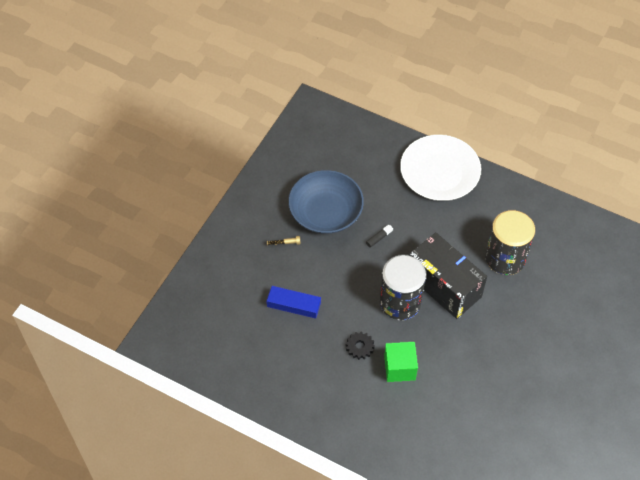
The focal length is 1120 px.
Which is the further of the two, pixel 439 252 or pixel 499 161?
pixel 499 161

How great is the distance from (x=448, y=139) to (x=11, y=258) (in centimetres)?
147.0

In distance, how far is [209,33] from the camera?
355.0 cm

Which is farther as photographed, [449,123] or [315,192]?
[449,123]

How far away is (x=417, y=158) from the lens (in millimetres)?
2165

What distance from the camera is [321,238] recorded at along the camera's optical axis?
2.08 m

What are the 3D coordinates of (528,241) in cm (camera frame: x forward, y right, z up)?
(195.0, 36.4, -0.3)

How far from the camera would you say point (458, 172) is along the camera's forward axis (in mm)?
2153

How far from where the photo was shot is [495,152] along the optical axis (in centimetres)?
330.8

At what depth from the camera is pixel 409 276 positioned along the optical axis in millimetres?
1909

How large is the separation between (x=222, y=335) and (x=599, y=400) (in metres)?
0.66

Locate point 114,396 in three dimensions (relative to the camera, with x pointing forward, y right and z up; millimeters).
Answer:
(1648, -303, -231)

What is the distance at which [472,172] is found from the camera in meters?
2.14

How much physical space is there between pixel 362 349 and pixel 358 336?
2.6cm

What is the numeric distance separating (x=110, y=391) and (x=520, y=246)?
756 mm

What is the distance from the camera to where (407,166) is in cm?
214.6

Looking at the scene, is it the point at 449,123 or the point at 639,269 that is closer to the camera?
the point at 639,269
